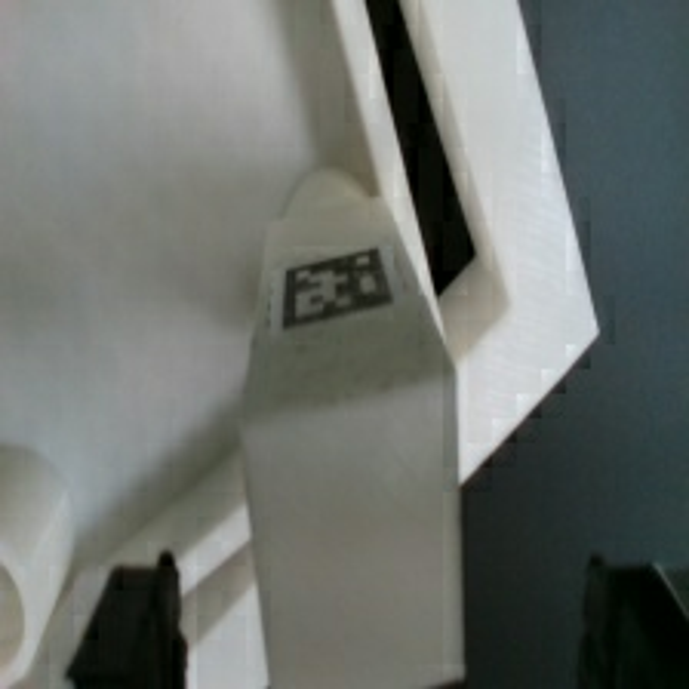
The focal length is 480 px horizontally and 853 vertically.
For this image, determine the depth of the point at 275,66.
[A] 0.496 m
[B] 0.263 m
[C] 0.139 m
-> [C] 0.139 m
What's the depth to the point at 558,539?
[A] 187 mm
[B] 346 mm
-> [A] 187 mm
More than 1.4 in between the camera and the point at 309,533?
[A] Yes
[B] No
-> [A] Yes
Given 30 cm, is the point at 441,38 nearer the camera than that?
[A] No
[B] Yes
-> [B] Yes
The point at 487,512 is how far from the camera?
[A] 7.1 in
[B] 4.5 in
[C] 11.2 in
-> [A] 7.1 in
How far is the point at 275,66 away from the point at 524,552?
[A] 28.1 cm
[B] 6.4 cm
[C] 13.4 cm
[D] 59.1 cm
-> [C] 13.4 cm
